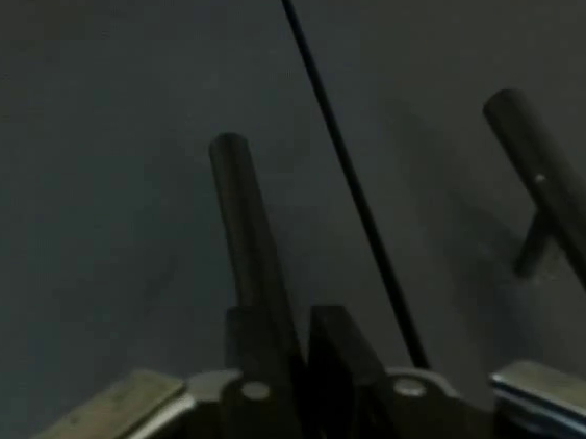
depth reading for point (16, 366) (centimetres): 21.7
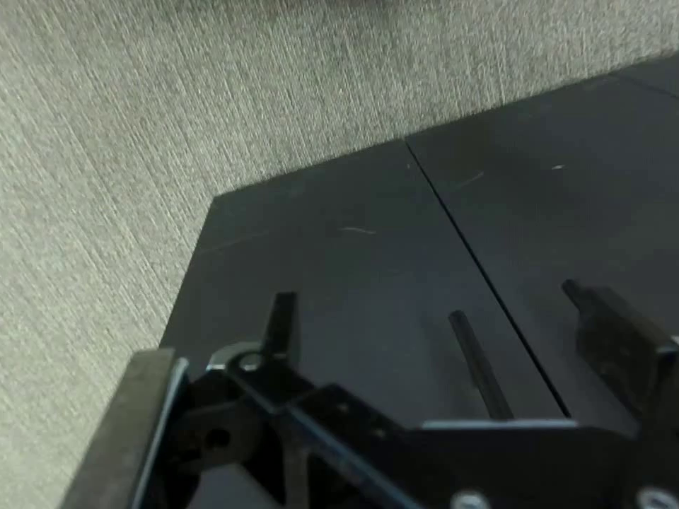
depth reading for point (353, 124) (centimetres): 85.7
